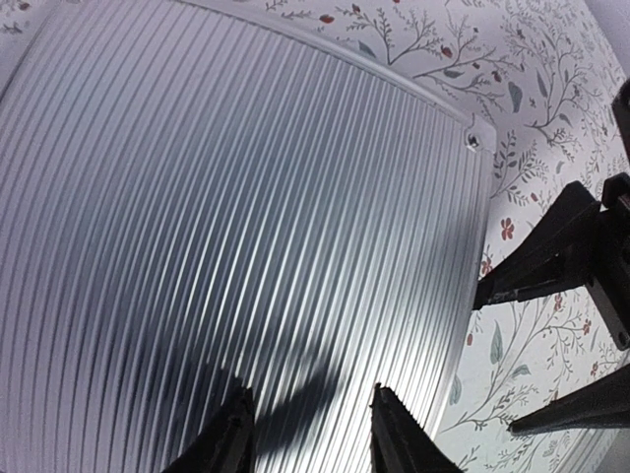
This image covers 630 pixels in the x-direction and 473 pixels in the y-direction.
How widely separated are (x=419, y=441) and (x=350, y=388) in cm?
4.4

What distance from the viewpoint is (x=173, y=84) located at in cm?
9.6

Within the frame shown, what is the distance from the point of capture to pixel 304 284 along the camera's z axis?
0.103m

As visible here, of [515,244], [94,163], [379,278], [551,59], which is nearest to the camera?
[94,163]

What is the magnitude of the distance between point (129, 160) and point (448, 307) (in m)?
0.122

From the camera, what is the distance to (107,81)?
3.51 inches

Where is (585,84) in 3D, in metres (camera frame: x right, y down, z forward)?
(0.343, -0.185, 0.296)

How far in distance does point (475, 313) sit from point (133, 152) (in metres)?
0.211

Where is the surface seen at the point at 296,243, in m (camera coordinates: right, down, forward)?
(-0.005, 0.004, 0.103)

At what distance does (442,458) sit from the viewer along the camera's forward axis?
0.056 m

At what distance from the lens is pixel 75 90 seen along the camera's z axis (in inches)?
3.37

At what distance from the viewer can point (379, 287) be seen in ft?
0.362

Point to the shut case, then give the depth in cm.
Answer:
[246,197], 9.9 cm

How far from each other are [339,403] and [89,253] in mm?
92

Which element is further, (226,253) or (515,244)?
(515,244)

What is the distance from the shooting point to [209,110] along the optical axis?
0.323 ft

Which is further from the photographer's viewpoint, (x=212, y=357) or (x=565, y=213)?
(x=565, y=213)

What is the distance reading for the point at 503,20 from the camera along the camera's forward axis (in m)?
0.250
